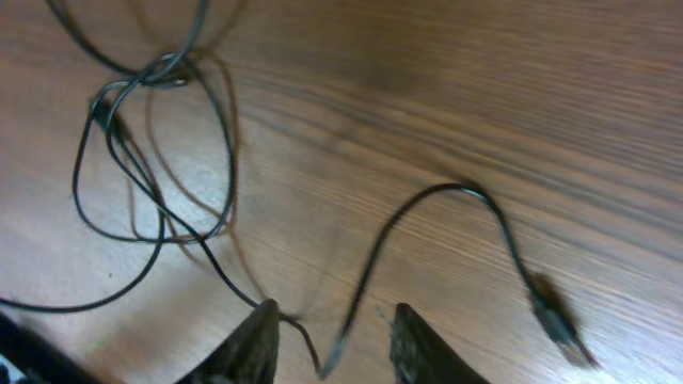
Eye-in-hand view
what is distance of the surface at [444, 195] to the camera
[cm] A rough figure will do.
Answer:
17 cm
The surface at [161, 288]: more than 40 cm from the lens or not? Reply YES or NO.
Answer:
NO
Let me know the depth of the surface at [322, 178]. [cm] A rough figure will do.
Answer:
19 cm
